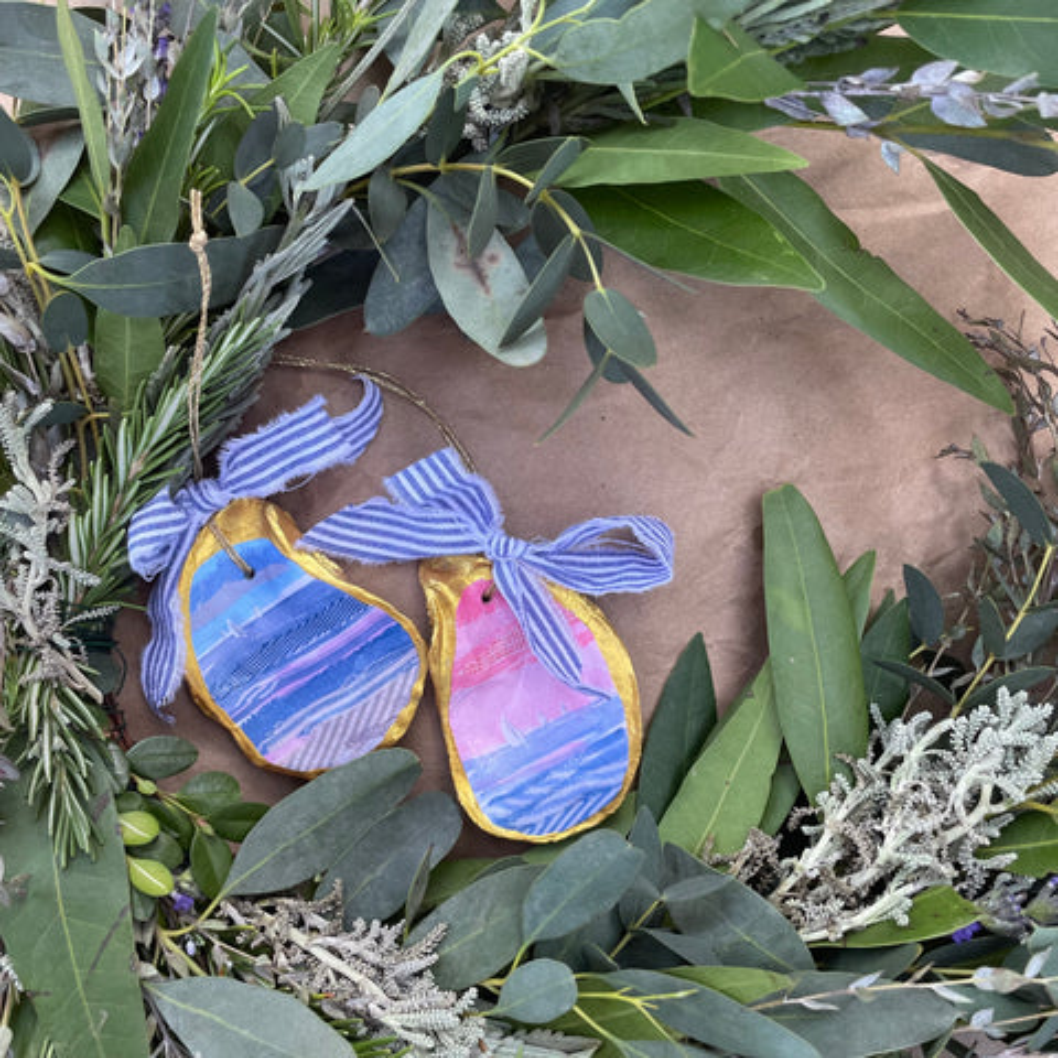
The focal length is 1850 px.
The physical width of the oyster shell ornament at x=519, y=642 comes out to 6.6 centimeters.
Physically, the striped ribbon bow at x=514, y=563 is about 8.6 centimeters in length.
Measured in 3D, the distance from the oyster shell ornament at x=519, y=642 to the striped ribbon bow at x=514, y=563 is 2.2 centimeters.
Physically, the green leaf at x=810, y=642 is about 7.8 centimeters in length.
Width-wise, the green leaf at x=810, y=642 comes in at 2.3 centimeters.
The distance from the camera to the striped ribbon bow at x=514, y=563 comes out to 46.3 centimeters.
